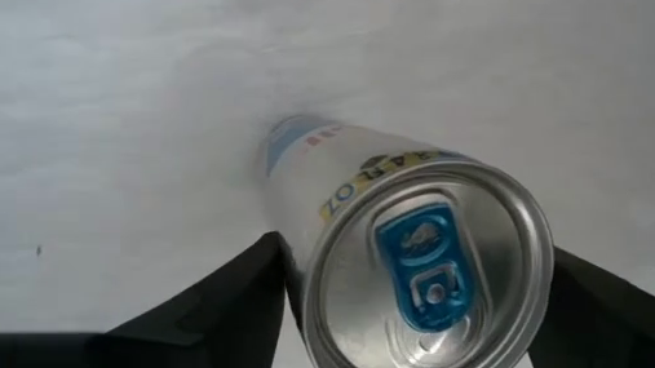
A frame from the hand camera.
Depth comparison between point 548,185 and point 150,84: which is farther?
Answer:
Point 548,185
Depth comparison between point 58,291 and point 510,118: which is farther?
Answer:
Point 510,118
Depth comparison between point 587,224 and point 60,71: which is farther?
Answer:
Point 587,224
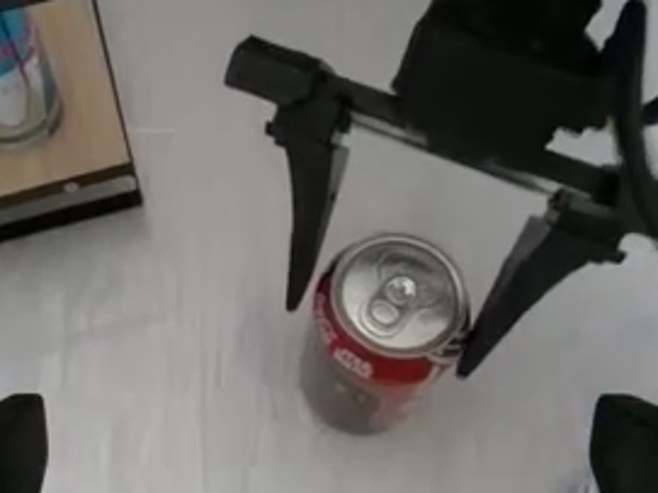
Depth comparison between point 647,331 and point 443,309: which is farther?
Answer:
Point 647,331
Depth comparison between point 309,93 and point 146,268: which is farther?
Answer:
Point 146,268
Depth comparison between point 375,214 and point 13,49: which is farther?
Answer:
Point 375,214
